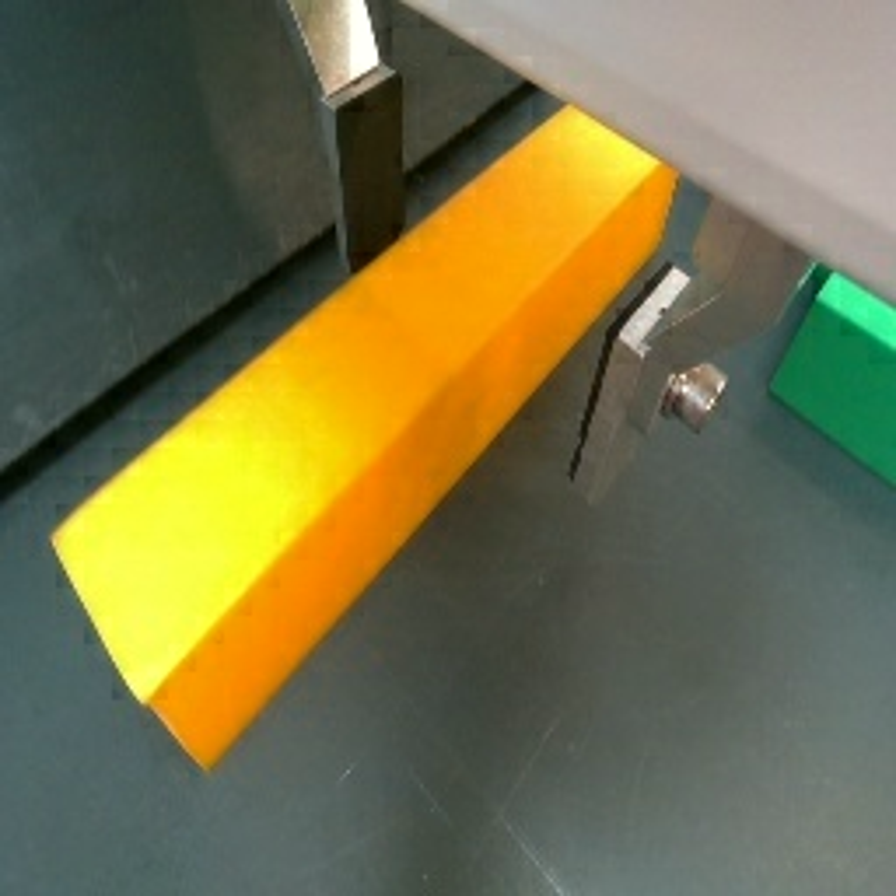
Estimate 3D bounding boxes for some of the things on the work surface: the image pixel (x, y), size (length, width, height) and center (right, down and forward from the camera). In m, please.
1. yellow rectangular block: [211, 565]; [0.184, 0.038, 0.037]; [-0.003, -0.017, 0.156] m

